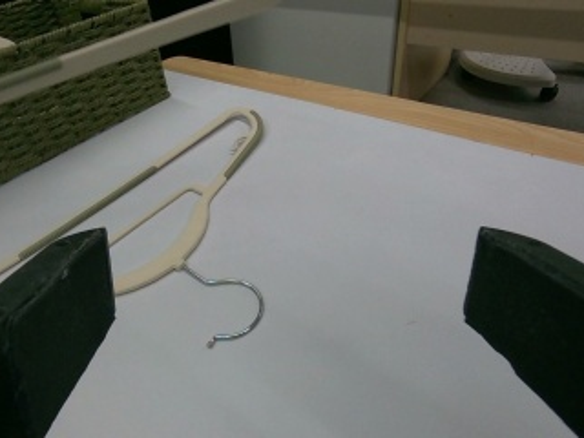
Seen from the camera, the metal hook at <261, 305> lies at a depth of 26.0 cm.
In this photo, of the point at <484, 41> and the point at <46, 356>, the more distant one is the point at <484, 41>.
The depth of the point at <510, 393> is 21.3 cm.
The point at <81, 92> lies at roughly 42.6 cm from the camera.
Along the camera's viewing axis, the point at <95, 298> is 8.3 cm out.
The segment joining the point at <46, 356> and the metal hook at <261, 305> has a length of 19.8 cm.
